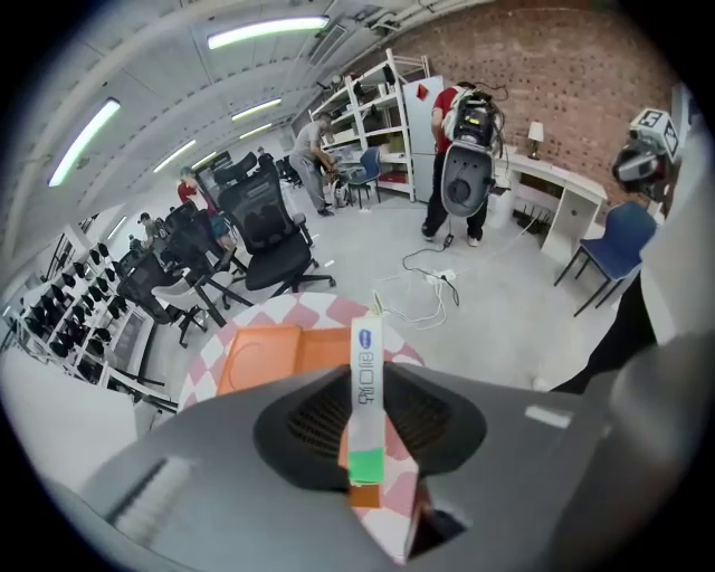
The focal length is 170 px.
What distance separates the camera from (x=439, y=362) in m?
0.840

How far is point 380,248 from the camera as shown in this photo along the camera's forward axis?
164.2 cm

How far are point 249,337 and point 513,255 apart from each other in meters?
1.863

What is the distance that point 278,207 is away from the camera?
3.883ft

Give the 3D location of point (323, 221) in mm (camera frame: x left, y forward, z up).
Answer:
(550, 2430, 950)

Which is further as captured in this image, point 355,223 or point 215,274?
point 355,223

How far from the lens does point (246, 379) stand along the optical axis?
210mm

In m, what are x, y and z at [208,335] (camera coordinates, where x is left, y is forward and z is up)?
(1.561, 1.351, -0.531)

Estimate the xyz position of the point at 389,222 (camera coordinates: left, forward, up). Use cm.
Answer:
(-35.7, 195.5, 74.7)

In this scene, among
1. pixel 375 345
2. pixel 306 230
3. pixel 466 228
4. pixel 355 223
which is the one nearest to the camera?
pixel 375 345

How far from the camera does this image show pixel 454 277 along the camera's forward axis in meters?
1.174

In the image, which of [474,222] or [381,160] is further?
[381,160]

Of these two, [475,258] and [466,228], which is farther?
[466,228]

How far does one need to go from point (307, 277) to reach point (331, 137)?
10.633ft

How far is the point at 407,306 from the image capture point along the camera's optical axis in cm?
113.4

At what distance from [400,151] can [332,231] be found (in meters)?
1.570

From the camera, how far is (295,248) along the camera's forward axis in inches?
44.72

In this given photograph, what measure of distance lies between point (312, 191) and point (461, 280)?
2341mm

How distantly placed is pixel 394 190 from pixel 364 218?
106.1 cm

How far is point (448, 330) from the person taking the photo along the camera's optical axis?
0.951 m

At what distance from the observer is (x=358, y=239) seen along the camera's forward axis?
184.9 centimetres

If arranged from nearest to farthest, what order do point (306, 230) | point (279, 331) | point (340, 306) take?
point (279, 331) → point (340, 306) → point (306, 230)

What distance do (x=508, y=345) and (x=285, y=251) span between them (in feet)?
5.201
